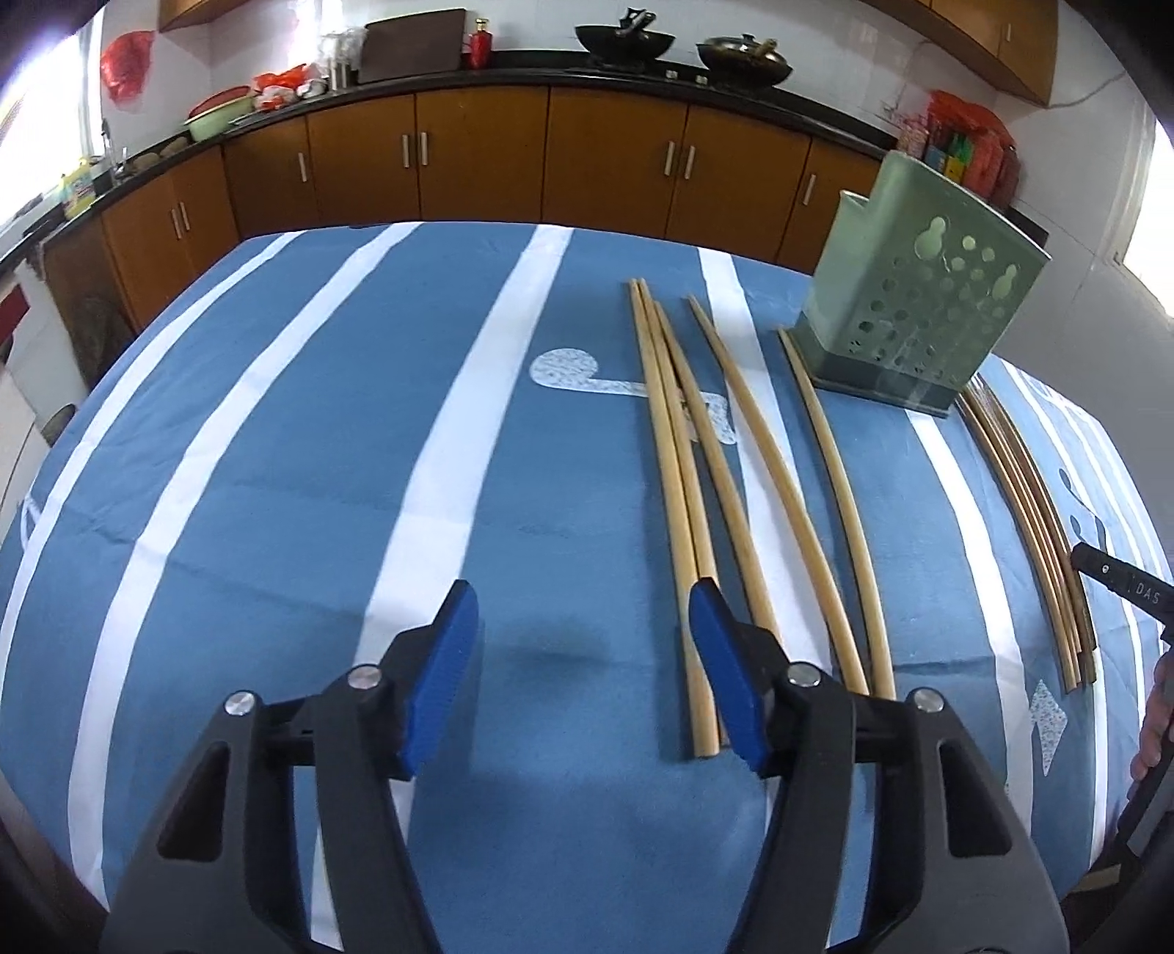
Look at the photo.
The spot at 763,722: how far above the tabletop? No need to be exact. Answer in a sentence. Relative to the tabletop, the height of the spot at 763,722 is 6 centimetres.
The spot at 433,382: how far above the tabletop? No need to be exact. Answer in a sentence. Relative to the tabletop, the height of the spot at 433,382 is 0 centimetres.
